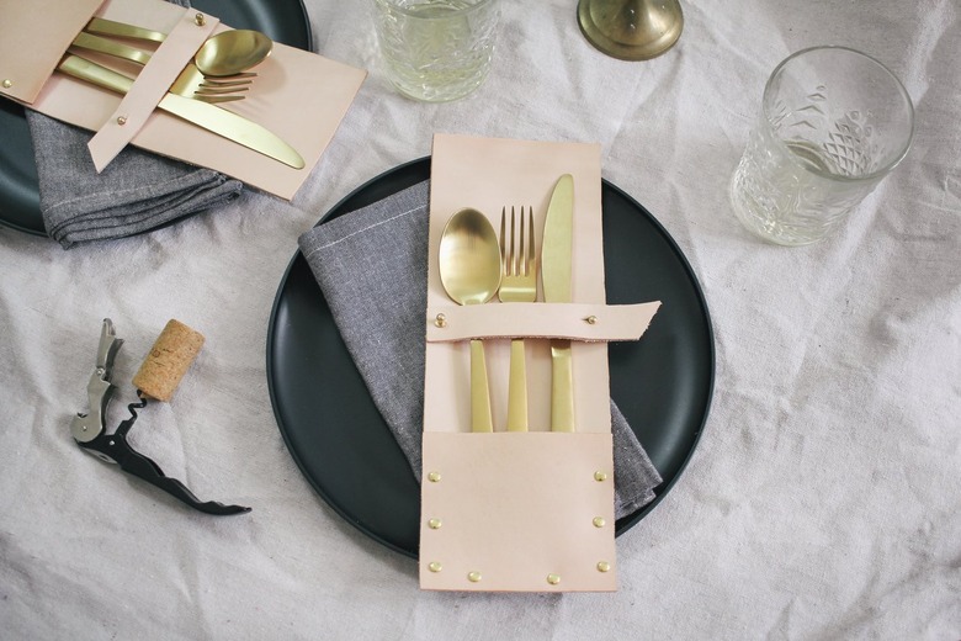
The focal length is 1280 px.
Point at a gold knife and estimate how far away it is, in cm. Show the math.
Pixel: (558, 295)
Opposite edges: (558, 179), (561, 430)
Span in pixels = sqrt((561 - 558)^2 + (430 - 179)^2) = 251 px
Actual span ≈ 15.5 cm
Depth = focal length * actual span / span in pixels = 1280 * 15.5 / 251 = 79.0 cm
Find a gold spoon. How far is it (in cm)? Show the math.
Pixel: (472, 287)
Opposite edges: (467, 208), (482, 430)
Span in pixels = sqrt((482 - 467)^2 + (430 - 208)^2) = 223 px
Actual span ≈ 13.7 cm
Depth = focal length * actual span / span in pixels = 1280 * 13.7 / 223 = 78.6 cm
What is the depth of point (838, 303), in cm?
83.7
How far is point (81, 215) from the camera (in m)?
0.812
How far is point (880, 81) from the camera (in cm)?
81.7
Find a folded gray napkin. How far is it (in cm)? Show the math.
Pixel: (398, 324)
Opposite edges: (309, 231), (625, 514)
Span in pixels = sqrt((625 - 309)^2 + (514 - 231)^2) = 424 px
Actual span ≈ 26.0 cm
Depth = focal length * actual span / span in pixels = 1280 * 26.0 / 424 = 78.5 cm
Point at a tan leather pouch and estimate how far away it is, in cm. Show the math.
Pixel: (539, 467)
Opposite edges: (520, 142), (520, 589)
Span in pixels = 589 - 142 = 447 px
Actual span ≈ 25.8 cm
Depth = focal length * actual span / span in pixels = 1280 * 25.8 / 447 = 73.9 cm
